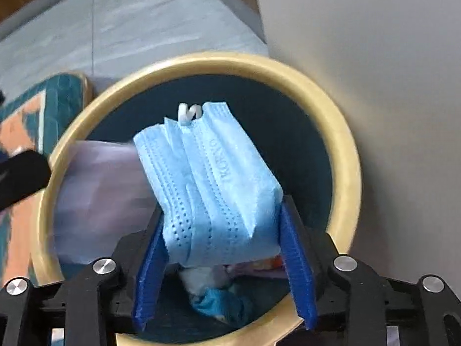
| the blue face mask distance to camera | 0.109 metres |
| object width the blue face mask | 0.043 metres |
